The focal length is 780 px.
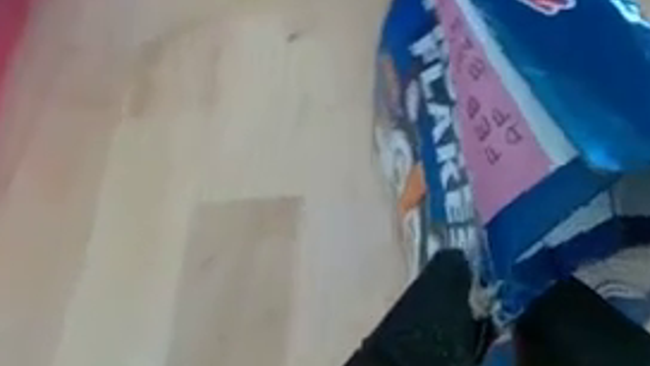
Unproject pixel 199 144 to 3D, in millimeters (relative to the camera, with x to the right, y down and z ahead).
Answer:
(-56, -18, 362)

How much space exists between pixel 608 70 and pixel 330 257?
0.784ft

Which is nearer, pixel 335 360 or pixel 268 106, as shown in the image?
pixel 335 360

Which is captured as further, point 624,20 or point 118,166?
point 118,166

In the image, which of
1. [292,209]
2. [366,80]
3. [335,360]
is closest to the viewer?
[335,360]

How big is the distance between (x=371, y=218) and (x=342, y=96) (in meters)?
0.068

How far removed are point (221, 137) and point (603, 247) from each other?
0.290 m

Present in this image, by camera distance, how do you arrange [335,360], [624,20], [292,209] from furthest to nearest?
[292,209]
[335,360]
[624,20]

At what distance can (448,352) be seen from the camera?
0.245ft

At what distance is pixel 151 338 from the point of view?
1.032ft

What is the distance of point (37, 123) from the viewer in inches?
15.53

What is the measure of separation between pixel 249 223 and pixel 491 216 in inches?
9.88

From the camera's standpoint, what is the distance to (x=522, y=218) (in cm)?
8.3

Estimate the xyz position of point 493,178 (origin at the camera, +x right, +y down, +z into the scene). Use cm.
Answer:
(1.9, -0.1, 8.6)

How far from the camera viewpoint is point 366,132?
0.344 metres

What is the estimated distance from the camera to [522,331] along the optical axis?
3.63 inches

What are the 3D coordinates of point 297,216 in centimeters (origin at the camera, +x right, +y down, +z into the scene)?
(-1.1, 1.4, 32.9)

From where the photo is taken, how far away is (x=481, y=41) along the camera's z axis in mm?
88

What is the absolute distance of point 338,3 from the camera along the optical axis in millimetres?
393

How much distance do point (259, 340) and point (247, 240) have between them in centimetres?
4.5

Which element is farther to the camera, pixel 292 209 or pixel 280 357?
pixel 292 209

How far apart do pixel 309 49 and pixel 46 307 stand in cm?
16.4

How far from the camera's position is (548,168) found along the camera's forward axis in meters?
0.080
